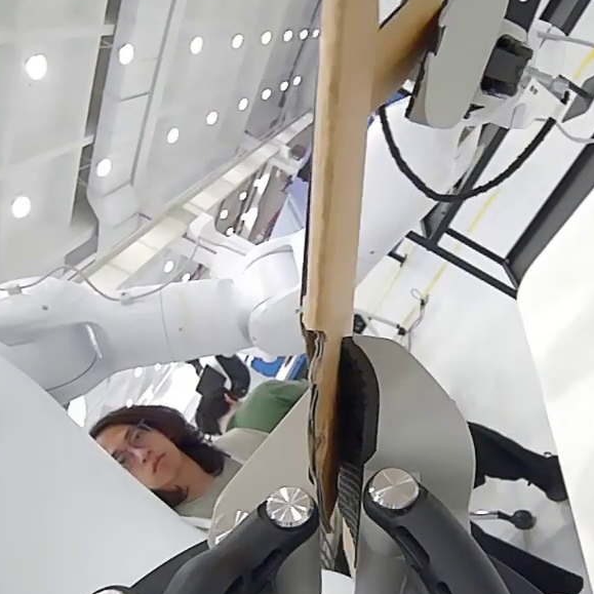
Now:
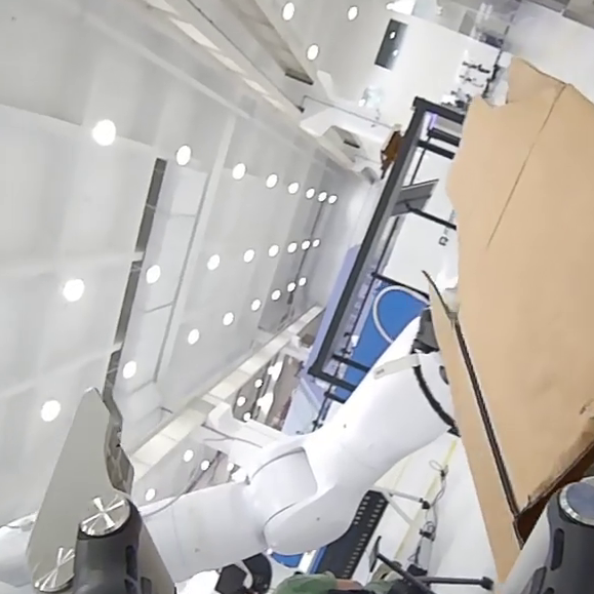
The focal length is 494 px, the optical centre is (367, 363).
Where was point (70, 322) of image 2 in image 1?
[35, 106]
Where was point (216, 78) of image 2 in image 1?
out of view
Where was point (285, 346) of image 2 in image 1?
[274, 156]
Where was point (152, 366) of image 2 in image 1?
[128, 166]
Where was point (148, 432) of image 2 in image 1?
[126, 238]
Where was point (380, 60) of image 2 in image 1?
out of view
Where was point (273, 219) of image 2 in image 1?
out of view
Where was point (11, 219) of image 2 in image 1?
out of view
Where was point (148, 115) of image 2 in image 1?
out of view
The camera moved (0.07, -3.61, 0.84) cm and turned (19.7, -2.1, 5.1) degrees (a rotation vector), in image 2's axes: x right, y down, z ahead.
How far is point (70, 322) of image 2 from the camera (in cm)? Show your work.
Match in image 1: (35, 106)
Lens distortion: too large to triangulate
Depth ≈ 396.1 cm
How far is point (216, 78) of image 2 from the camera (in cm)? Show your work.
Match in image 1: out of view, so can't triangulate
Depth ≈ 443.9 cm
